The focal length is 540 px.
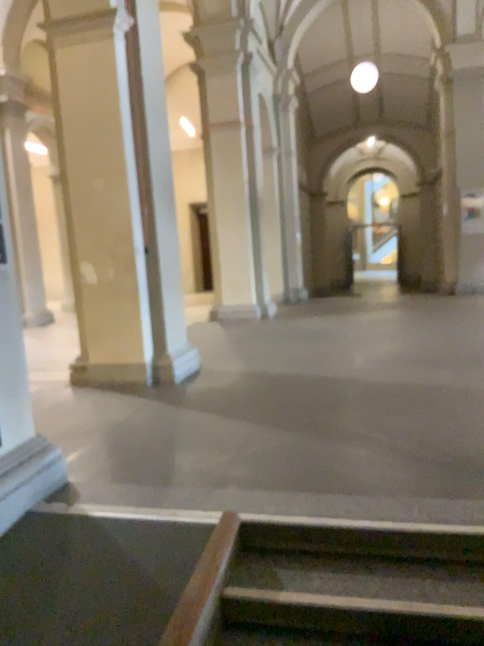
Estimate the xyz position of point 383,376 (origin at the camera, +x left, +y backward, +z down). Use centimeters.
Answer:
(-121, -461, 51)

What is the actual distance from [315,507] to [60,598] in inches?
43.4

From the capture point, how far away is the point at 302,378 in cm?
475

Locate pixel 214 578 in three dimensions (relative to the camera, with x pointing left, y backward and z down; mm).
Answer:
(99, -2020, 972)

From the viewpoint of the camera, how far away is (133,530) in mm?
2363

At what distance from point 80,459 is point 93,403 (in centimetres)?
122

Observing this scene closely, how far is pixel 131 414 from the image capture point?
13.3ft

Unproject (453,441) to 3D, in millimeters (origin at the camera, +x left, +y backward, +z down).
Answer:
(-1200, -3068, 708)

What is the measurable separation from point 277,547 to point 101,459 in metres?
1.29

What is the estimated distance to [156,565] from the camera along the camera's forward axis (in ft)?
6.90

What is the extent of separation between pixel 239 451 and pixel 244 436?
0.27 m

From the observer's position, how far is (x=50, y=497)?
2.70 meters

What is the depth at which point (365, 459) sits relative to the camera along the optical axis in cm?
293

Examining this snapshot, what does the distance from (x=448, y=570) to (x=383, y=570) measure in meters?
0.26

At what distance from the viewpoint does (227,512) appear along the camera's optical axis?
2.37 m

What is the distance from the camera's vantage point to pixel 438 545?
226 centimetres

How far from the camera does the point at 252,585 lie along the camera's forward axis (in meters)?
2.12
